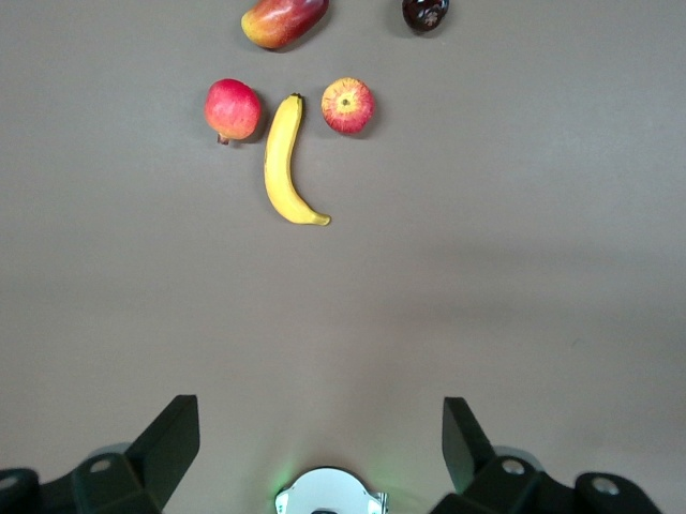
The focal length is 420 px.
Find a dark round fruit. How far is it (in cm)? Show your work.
Pixel: (427, 18)
Endpoints: (403, 16), (444, 16)
Size in the image = 444 - 403 = 41 px
Physical size ~ 5.3 cm
Depth = focal length * physical size / size in the image = 420 * 5.3 / 41 = 54.3 cm
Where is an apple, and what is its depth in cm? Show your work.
Pixel: (348, 104)
Endpoints: (348, 77), (348, 133)
Size in the image = 133 - 77 = 56 px
Physical size ~ 7.1 cm
Depth = focal length * physical size / size in the image = 420 * 7.1 / 56 = 53.2 cm
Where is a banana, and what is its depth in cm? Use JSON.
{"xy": [282, 193], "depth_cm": 60.5}
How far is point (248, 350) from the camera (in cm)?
69.4
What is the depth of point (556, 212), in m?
0.627
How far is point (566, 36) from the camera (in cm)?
57.8
